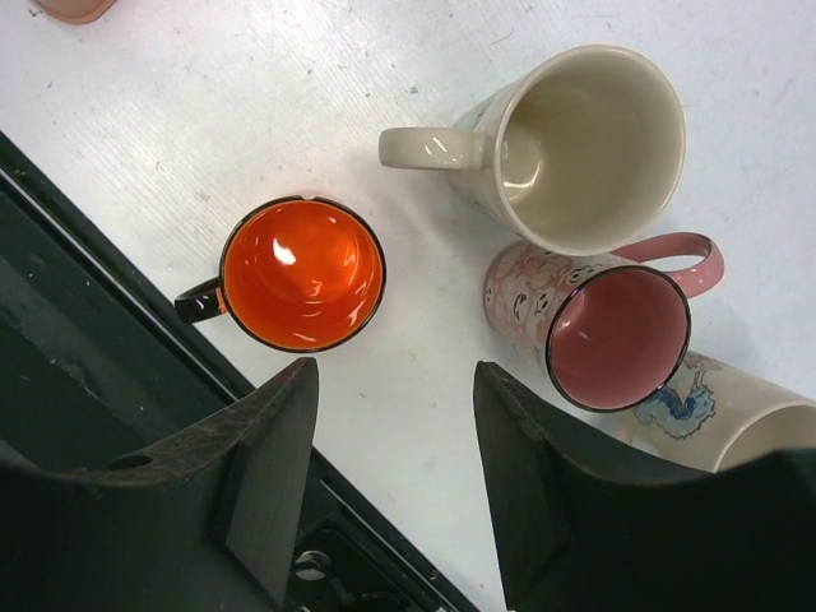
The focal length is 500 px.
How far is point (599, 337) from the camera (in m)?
0.325
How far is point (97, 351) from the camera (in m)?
0.347
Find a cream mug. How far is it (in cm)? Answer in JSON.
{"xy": [718, 417], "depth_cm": 29.3}
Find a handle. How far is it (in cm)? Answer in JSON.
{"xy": [406, 147], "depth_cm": 22.9}
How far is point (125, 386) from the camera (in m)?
0.357
